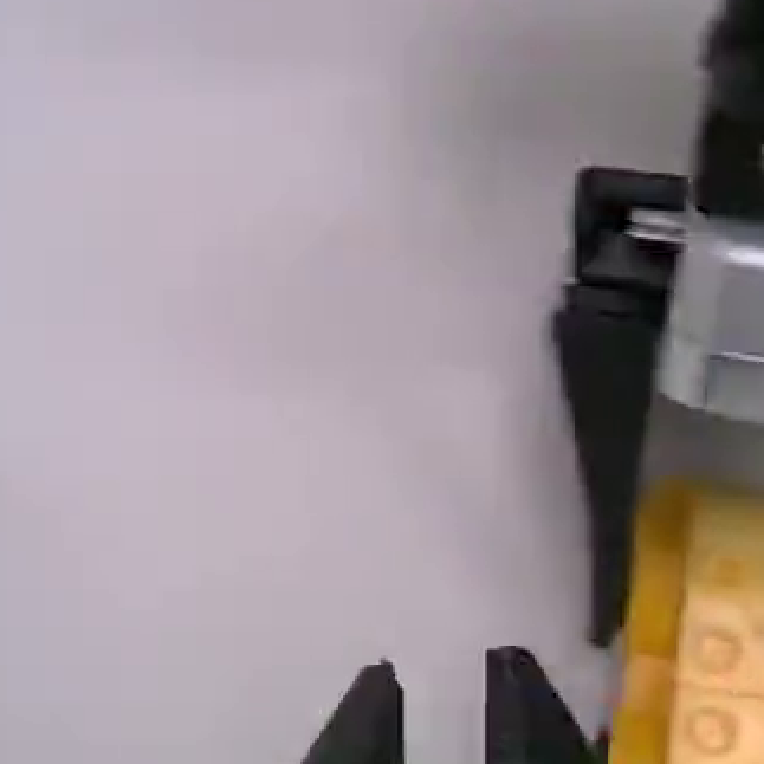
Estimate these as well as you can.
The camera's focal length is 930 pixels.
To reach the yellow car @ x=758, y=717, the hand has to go right.
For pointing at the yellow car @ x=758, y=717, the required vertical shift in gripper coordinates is down.
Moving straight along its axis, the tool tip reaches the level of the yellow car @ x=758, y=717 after 6.2 centimetres.
